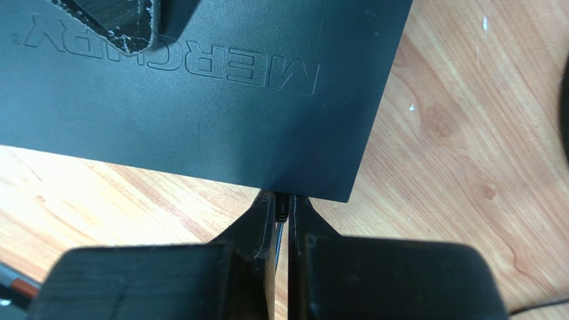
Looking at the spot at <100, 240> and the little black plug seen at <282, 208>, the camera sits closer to the little black plug seen at <282, 208>.
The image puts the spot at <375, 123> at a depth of 5 inches.
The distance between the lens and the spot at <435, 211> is 6 inches.
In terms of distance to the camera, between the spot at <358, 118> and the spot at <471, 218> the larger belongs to the spot at <471, 218>.
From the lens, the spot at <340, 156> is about 4 inches away.
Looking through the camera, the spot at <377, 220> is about 6 inches away.
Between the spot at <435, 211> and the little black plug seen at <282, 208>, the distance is 3 inches.
